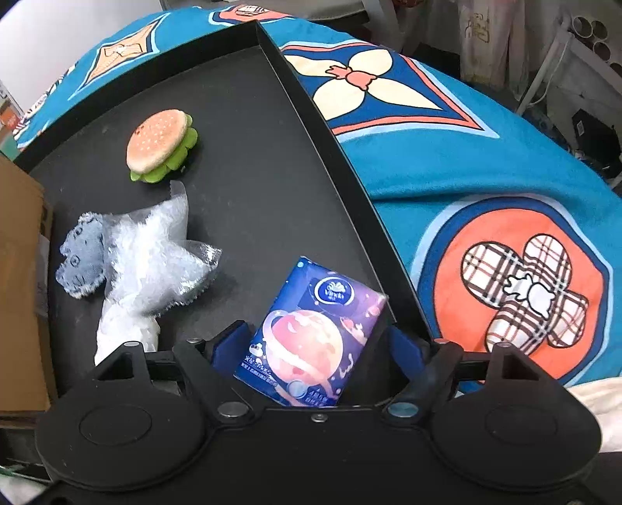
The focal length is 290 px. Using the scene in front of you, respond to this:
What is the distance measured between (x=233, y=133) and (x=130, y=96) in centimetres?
15.8

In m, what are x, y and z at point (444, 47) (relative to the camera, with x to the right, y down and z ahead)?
(0.320, -0.531, 0.549)

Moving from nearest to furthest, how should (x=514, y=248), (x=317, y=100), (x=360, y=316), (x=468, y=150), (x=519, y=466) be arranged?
(x=519, y=466)
(x=360, y=316)
(x=514, y=248)
(x=468, y=150)
(x=317, y=100)

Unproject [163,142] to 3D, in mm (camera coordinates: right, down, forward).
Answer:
(-105, -76, 164)

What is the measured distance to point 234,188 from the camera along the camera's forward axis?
0.595ft

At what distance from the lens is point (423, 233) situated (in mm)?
173

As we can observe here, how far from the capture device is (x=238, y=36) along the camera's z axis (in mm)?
224

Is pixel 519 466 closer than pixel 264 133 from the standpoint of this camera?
Yes

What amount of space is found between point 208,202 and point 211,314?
73 millimetres

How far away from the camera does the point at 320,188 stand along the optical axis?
0.592 ft

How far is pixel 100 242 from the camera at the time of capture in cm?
15.9

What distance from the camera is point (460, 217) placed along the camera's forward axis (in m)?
0.18

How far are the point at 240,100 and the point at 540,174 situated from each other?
0.25m

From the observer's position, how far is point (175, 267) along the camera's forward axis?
0.13 meters

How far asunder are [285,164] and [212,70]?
0.504 feet

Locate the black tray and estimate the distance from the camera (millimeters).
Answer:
[249, 116], 203 millimeters

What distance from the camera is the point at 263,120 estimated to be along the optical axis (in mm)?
201

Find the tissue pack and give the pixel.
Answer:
[311, 338]

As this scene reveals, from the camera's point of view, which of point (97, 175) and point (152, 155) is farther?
point (97, 175)
